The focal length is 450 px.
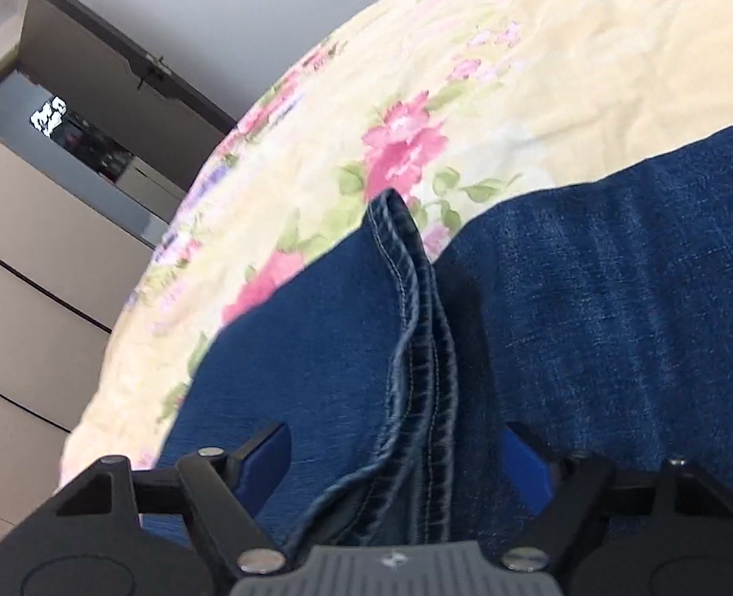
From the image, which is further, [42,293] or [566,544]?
[42,293]

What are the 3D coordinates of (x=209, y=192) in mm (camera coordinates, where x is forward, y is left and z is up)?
(748, 277, 187)

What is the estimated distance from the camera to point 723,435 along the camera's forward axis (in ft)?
0.307

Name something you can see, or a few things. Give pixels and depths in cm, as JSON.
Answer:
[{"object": "floral bedspread", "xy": [521, 59], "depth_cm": 28.4}, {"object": "blue jeans", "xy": [669, 305], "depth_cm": 12.5}, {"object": "dark open door", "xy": [119, 82], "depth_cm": 197.6}]

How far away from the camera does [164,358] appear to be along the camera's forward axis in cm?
49.5

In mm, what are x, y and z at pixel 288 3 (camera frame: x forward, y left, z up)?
(1722, 374, 1346)

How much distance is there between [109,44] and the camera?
174.4 cm

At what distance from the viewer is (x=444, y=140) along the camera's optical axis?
11.52 inches

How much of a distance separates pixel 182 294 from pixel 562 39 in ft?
1.610

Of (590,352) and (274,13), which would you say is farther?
(274,13)

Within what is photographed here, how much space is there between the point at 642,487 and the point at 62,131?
4.792 m

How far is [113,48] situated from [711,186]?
2488 millimetres

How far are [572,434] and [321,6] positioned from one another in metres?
2.096

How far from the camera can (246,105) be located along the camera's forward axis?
2.286m

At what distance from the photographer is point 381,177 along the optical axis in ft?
1.062

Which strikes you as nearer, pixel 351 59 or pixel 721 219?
pixel 721 219

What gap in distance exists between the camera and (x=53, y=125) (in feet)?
10.953

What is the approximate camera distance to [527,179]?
0.218 m
